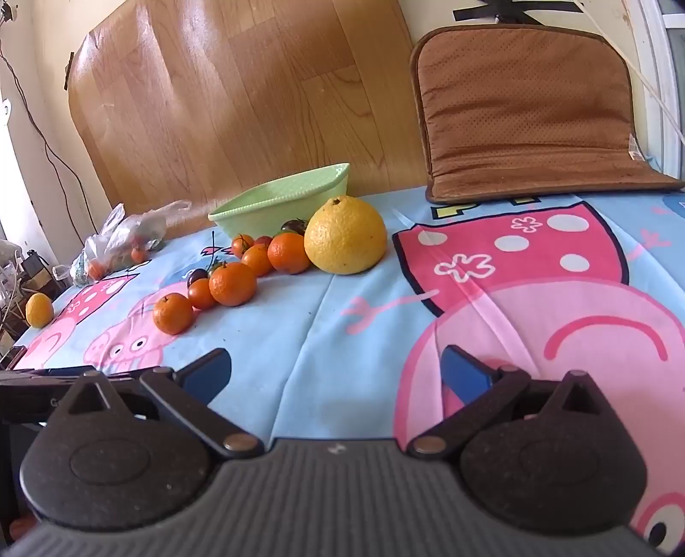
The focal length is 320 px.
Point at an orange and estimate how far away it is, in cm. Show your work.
Pixel: (231, 281)
Endpoints: (232, 262), (232, 306)
Span in the image = 306 - 262 = 44 px
Real span ~ 3.6 cm
Distance from the camera = focal length * real span / span in the image = 320 * 3.6 / 44 = 26.2 cm
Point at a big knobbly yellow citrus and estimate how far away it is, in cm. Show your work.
Pixel: (346, 236)
Endpoints: (304, 235), (386, 235)
Span in the image = 386 - 304 = 82 px
Real span ~ 6.2 cm
Distance from the camera = focal length * real span / span in the image = 320 * 6.2 / 82 = 24.2 cm
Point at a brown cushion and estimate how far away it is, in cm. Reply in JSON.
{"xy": [522, 109], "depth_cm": 34.0}
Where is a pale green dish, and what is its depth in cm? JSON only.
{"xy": [260, 209], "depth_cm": 33.4}
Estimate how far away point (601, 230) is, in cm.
18.6
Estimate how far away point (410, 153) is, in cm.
44.2
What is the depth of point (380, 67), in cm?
37.6
